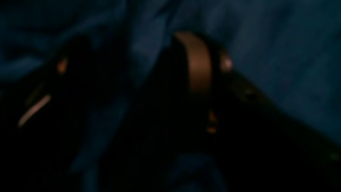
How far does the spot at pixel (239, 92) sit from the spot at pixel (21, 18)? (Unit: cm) 9.7 cm
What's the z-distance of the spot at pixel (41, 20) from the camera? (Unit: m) 0.114 m
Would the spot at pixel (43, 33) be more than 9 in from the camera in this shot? no
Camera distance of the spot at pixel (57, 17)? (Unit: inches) 4.5 in
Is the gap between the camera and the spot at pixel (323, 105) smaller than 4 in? no
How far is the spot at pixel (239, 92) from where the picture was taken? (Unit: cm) 8.3 cm
